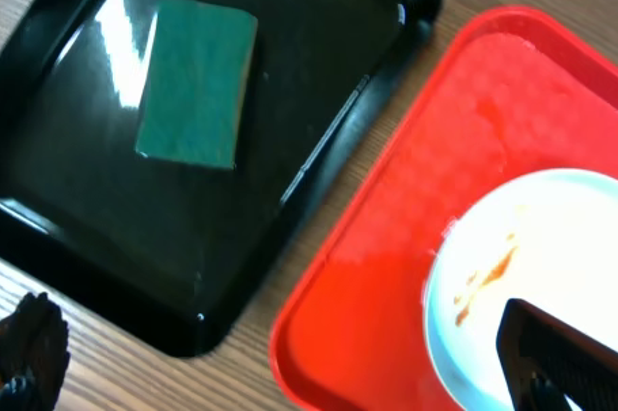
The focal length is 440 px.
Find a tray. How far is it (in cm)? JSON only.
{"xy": [152, 236], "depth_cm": 28.2}
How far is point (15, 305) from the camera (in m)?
0.282
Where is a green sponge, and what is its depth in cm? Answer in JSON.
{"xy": [204, 31], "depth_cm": 24.7}
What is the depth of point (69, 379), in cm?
29.1
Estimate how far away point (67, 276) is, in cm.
26.7
